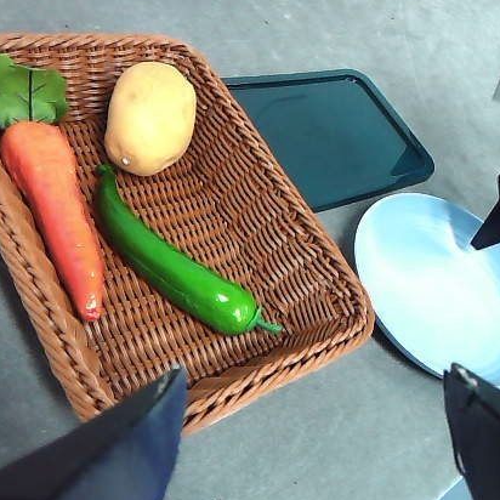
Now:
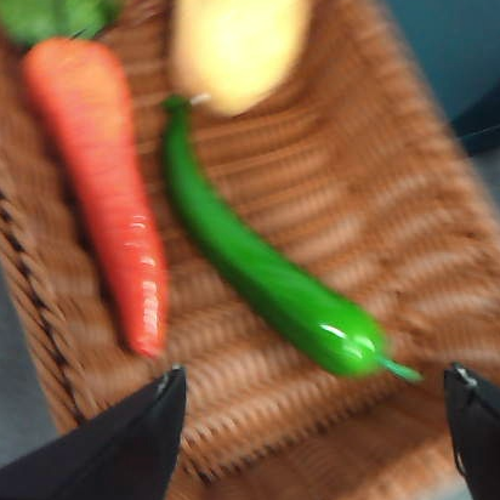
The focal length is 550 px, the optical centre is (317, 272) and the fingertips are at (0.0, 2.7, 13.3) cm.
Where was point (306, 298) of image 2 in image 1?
[203, 279]
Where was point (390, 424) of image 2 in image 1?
[262, 361]
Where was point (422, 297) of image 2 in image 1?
[282, 290]
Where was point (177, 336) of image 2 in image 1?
[110, 317]
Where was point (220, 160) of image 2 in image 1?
[140, 206]
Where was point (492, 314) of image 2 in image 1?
[326, 290]
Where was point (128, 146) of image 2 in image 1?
[76, 188]
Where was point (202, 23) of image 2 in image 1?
[128, 112]
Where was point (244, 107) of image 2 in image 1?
[156, 170]
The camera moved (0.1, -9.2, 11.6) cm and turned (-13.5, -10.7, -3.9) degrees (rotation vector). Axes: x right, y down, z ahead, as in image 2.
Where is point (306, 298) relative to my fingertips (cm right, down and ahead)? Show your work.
Same point in image 1: (203, 279)
Lens distortion: small
Without the rotation = (203, 279) rotated by (13.5, 10.7, 3.9) degrees = (310, 144)
Parallax in y = 144 - 298 = -154 px
Pixels from centre = 144 - 272 = -128 px
Depth = (focal length × move down - pixels from centre × move ahead) / parallax = (550 × (-9.2) - (-128) × 11.6) / (-154) = (-5060 - (-1484.8)) / (-154) = -3575.2 / (-154) = 23.2 cm
Right of the camera = (x - centre x) × depth / focal length = (306 - 317) × 23.2 / 550 = -0.5 cm
Down from the camera = (y - centre y) × depth / focal length = (298 - 272) × 23.2 / 550 = 1.1 cm
From the fingertips = (right, down, depth) - fingertips = (-0.5, 1.1, 23.2) - (0.0, 2.7, 13.3) = (-0.5, -1.6, 9.9) cm
Between the fingers? no
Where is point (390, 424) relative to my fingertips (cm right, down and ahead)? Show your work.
Same point in image 1: (262, 361)
Lens distortion: small
Without the rotation = (262, 361) rotated by (13.5, 10.7, 3.9) degrees = (364, 230)
Parallax in y = 230 - 424 = -194 px
Pixels from centre = 230 - 272 = -42 px
Depth = (focal length × move down - pixels from centre × move ahead) / parallax = (550 × (-9.2) - (-42) × 11.6) / (-194) = (-5060 - (-487.2)) / (-194) = -4572.8 / (-194) = 23.6 cm
Right of the camera = (x - centre x) × depth / focal length = (390 - 317) × 23.6 / 550 = 3.1 cm
Down from the camera = (y - centre y) × depth / focal length = (424 - 272) × 23.6 / 550 = 6.5 cm
From the fingertips = (right, down, depth) - fingertips = (3.1, 6.5, 23.6) - (0.0, 2.7, 13.3) = (3.1, 3.8, 10.3) cm
Between the fingers? no
